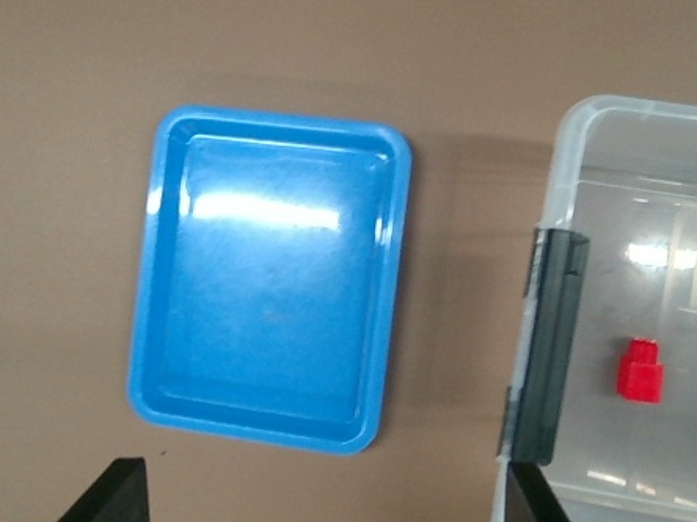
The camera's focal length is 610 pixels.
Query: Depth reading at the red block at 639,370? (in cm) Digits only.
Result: 56.3
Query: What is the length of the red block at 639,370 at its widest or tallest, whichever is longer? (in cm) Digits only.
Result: 5.7
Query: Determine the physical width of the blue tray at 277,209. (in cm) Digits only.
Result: 26.4
